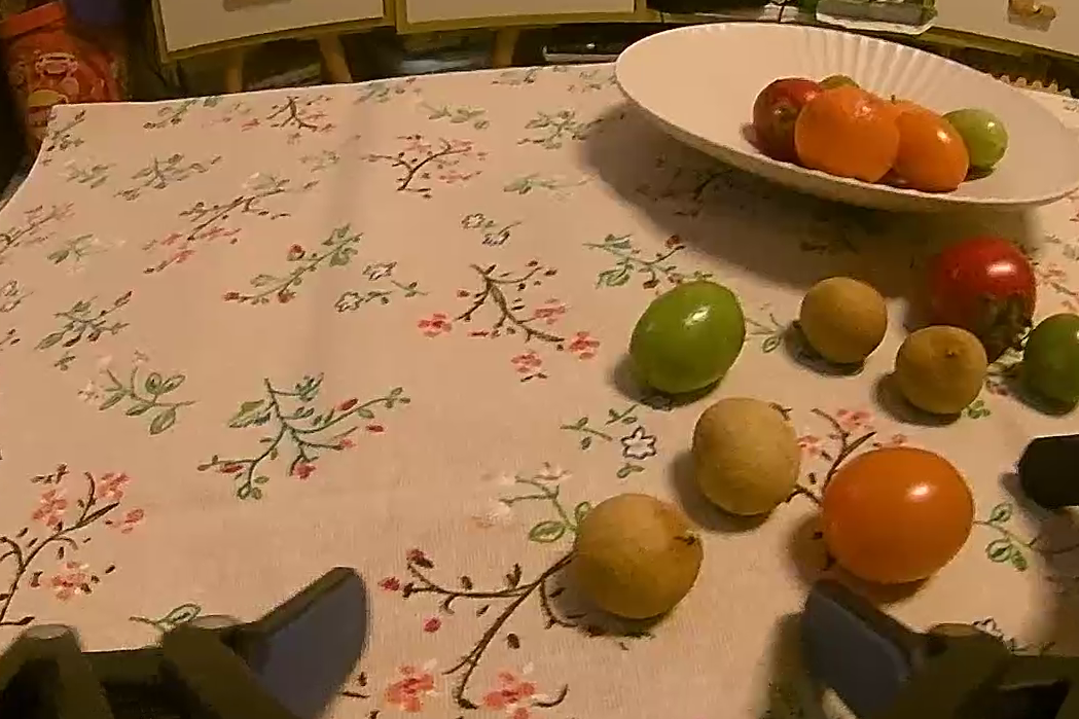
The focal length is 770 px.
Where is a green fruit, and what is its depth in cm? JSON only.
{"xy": [687, 336], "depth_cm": 20.0}
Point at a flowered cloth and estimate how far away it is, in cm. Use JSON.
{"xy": [249, 339], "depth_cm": 22.4}
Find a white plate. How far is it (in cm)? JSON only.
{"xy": [712, 100], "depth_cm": 33.4}
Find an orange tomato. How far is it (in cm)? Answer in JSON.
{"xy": [896, 513], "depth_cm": 15.1}
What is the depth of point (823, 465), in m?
0.19
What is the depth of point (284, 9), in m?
1.01
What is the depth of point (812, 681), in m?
0.15
